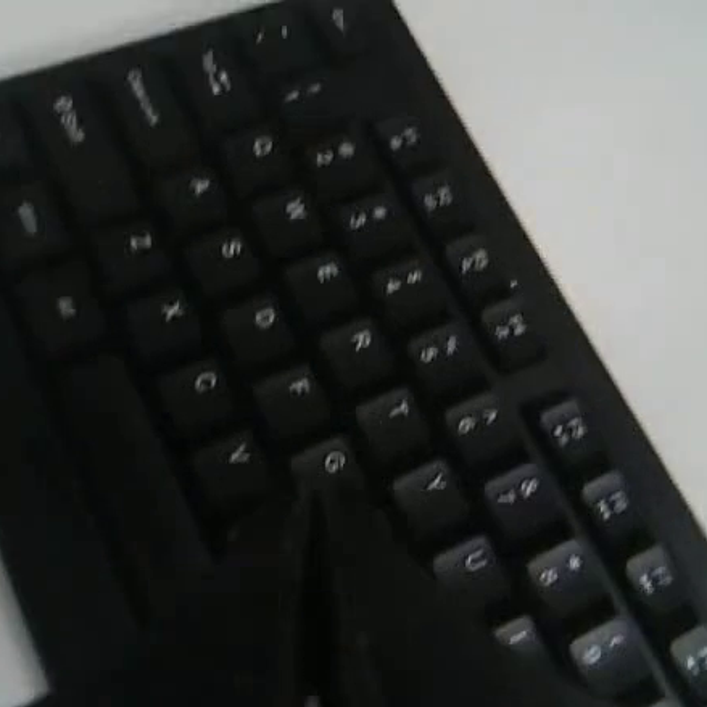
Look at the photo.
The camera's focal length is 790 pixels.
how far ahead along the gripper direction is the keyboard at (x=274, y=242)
Approximately 8.6 centimetres.
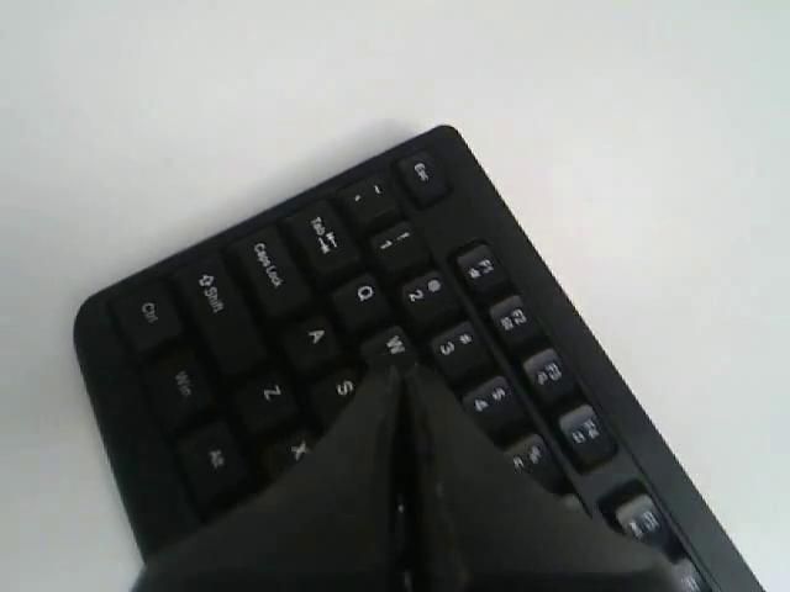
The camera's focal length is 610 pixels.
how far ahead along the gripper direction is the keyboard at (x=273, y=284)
Approximately 7.3 centimetres.
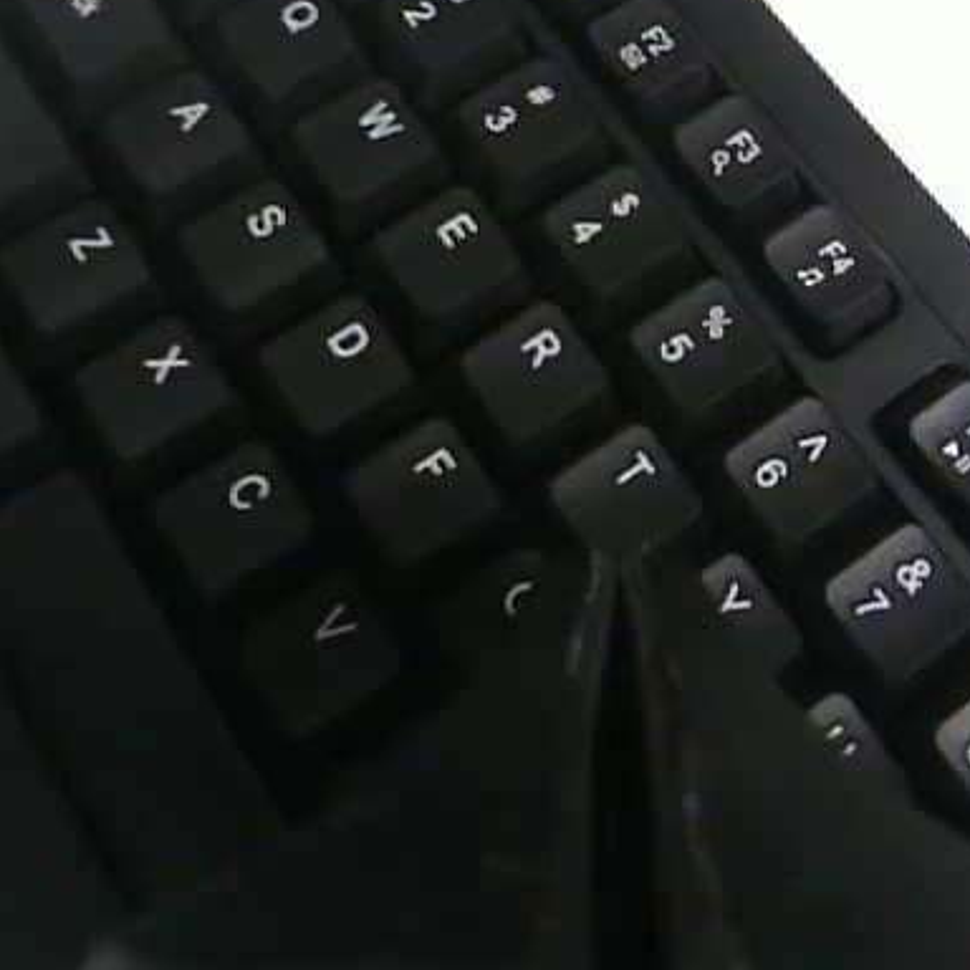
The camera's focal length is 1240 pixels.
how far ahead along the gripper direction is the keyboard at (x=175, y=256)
Approximately 4.8 centimetres.
